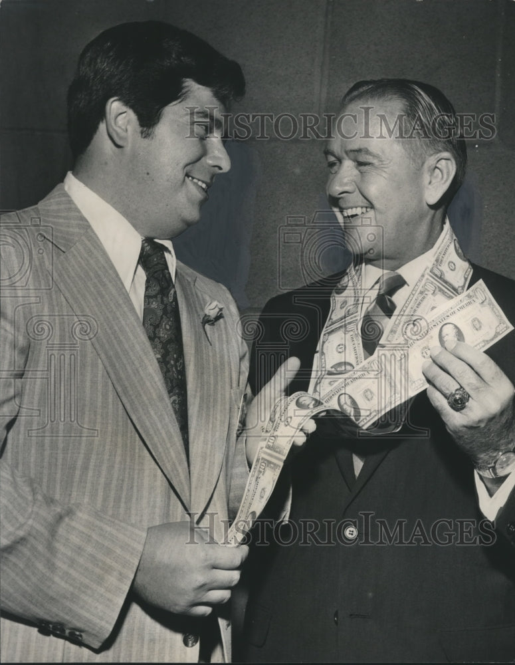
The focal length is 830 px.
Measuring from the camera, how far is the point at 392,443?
2.31 m

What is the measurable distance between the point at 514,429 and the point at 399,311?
0.45 meters

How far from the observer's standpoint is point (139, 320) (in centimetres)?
218

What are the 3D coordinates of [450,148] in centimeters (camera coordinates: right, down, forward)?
(56, -53, 240)

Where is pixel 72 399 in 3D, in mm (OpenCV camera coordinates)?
(-477, 174, 2154)

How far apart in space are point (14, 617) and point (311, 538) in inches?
31.8

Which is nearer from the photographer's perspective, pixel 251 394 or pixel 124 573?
pixel 124 573

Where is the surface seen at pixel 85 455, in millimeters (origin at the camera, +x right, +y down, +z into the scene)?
(-437, 311, 2119)

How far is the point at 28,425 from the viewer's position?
2.12m

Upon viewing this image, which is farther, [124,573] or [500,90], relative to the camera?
[500,90]

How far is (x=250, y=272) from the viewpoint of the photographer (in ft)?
7.97

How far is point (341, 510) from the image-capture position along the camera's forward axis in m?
2.31

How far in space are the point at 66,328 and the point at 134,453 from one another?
0.36 m

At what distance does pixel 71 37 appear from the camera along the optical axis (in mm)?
2434

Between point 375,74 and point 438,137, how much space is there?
0.27 metres

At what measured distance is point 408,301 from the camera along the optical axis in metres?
2.35

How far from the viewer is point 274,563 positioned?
7.67ft

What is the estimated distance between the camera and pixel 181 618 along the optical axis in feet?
7.04

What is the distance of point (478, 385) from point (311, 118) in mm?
906

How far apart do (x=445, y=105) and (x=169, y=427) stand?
4.00 ft

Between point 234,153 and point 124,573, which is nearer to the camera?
point 124,573
